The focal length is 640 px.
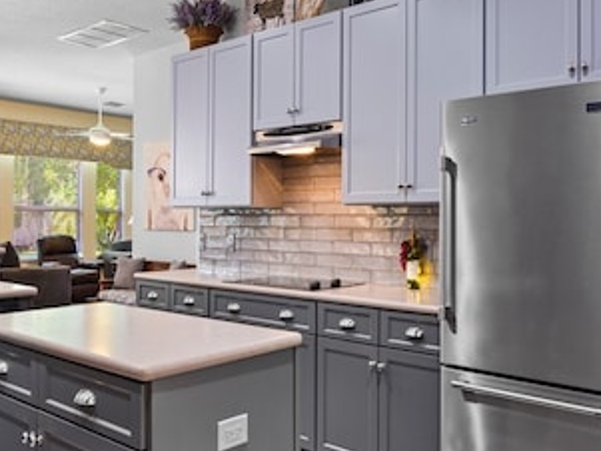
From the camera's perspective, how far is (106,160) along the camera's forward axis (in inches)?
409

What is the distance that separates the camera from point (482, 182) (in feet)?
8.39

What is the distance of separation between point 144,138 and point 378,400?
407 centimetres

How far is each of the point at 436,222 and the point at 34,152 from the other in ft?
24.8

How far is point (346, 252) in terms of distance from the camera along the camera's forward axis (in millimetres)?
3968

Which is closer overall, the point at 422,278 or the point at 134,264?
the point at 422,278

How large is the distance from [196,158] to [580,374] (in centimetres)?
292

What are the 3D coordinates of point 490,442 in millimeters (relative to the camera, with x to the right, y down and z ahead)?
(733, 838, 2543)

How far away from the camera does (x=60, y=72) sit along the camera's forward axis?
7.71 m

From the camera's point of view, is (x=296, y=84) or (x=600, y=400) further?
(x=296, y=84)

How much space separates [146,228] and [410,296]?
3.60 metres

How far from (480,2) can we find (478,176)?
37.9 inches

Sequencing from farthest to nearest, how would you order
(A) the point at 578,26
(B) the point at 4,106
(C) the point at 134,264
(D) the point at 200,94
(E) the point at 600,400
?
(B) the point at 4,106
(C) the point at 134,264
(D) the point at 200,94
(A) the point at 578,26
(E) the point at 600,400

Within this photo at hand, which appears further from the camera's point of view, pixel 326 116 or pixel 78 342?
pixel 326 116

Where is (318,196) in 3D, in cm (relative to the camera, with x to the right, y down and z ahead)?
(11, -19, 412)

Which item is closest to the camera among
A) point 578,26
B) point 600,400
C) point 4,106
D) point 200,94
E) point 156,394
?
point 156,394

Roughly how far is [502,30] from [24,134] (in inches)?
318

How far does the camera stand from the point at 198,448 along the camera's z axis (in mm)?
1752

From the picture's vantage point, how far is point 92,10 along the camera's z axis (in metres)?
5.47

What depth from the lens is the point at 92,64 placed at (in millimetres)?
7305

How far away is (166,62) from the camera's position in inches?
246

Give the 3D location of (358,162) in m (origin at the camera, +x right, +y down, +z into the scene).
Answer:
(0.31, -0.35, 3.53)

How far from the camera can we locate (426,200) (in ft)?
10.6
